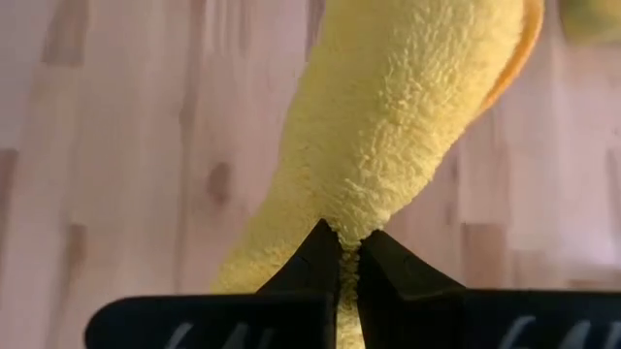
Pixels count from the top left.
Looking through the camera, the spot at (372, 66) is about 9.8 centimetres away.
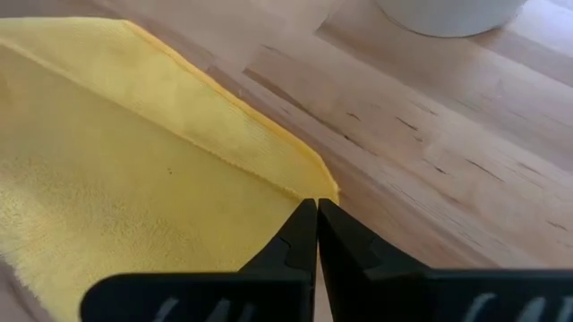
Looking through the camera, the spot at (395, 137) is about 16.0 centimetres away.
